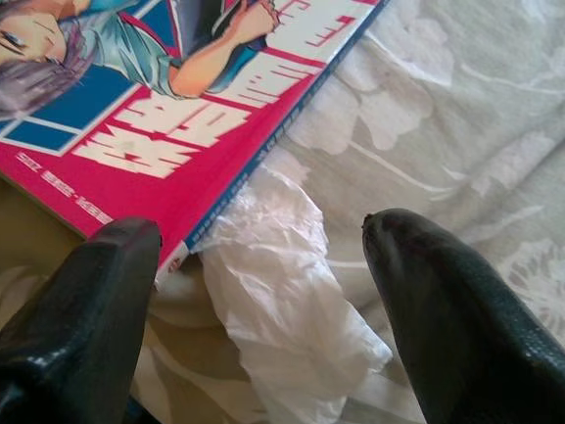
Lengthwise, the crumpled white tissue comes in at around 3 inches.
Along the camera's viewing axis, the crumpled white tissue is 5 inches out.
